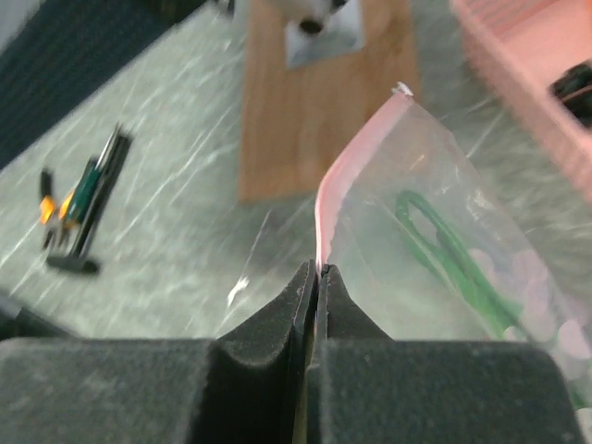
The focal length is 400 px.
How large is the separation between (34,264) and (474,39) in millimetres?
620

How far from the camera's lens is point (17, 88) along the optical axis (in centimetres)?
22.5

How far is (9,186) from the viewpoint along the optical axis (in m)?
0.668

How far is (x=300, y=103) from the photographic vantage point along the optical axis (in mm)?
485

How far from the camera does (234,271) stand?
1.502 ft

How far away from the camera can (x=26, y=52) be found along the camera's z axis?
19.8 cm

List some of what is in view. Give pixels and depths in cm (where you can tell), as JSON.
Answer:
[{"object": "green pods", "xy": [439, 250], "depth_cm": 37.3}, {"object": "zipper", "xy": [356, 153]}]

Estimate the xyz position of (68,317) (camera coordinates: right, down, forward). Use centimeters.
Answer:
(-28.3, 12.0, 53.0)

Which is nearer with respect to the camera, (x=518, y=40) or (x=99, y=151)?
(x=518, y=40)

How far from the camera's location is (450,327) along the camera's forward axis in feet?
1.141

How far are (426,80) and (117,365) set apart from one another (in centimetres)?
47.0

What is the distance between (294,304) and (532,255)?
0.321 metres

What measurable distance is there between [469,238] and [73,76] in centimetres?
32.7

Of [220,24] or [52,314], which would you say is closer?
[52,314]

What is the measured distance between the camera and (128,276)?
20.29 inches

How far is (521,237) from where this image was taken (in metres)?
0.349

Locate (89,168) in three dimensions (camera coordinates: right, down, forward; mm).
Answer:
(-285, -74, 584)

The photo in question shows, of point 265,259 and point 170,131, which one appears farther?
point 170,131
